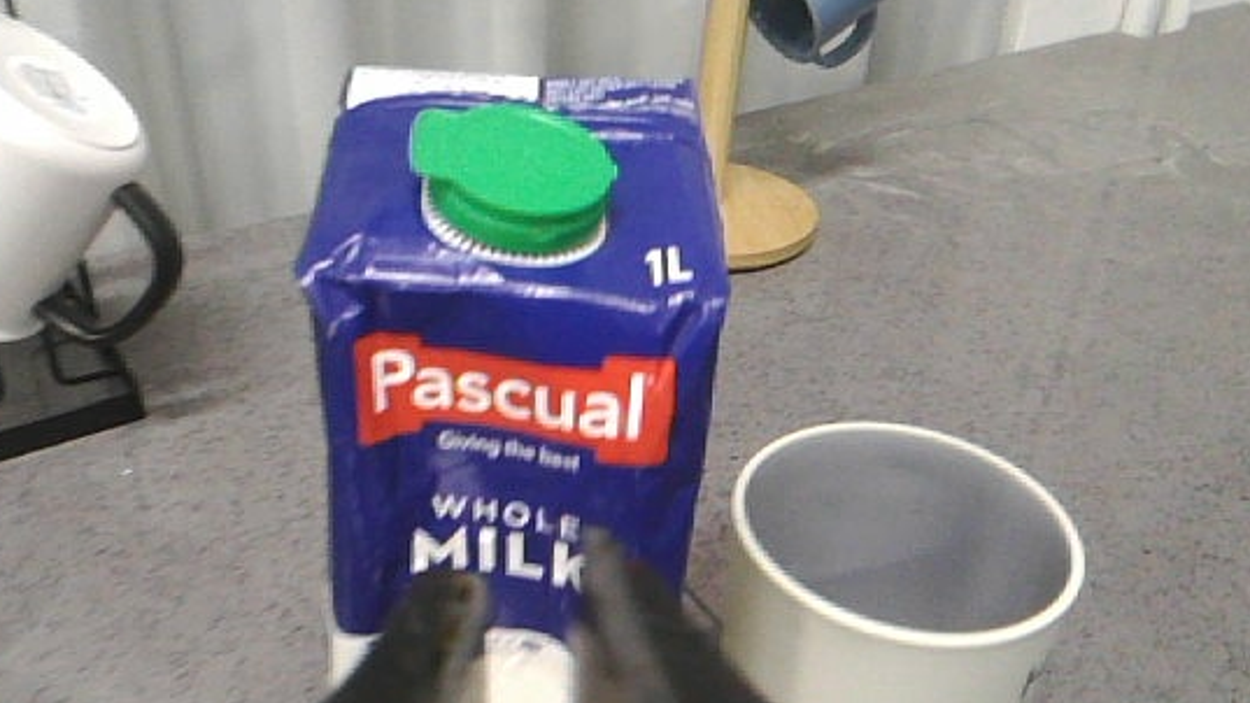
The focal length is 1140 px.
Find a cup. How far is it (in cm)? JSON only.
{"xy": [904, 566], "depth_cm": 31.7}
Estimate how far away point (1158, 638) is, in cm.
37.6
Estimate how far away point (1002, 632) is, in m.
0.245
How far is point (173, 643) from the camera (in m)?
0.377
